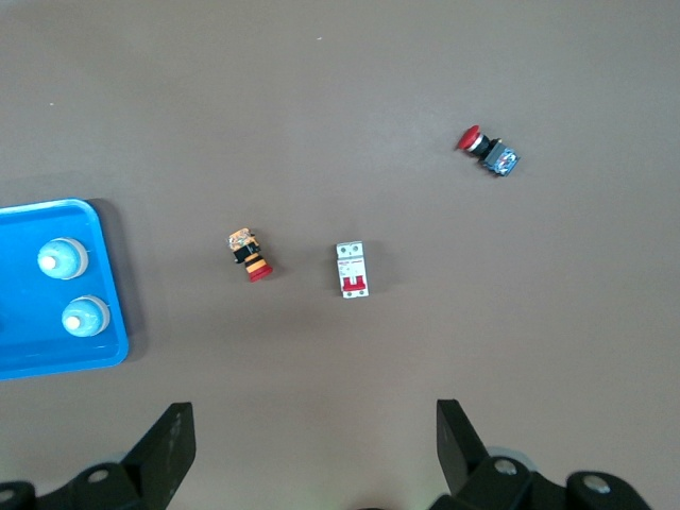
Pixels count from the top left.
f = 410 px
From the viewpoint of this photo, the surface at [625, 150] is 57.9 cm away.
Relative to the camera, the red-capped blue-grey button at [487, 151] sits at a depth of 56.6 cm.
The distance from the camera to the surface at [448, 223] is 60.9 cm.
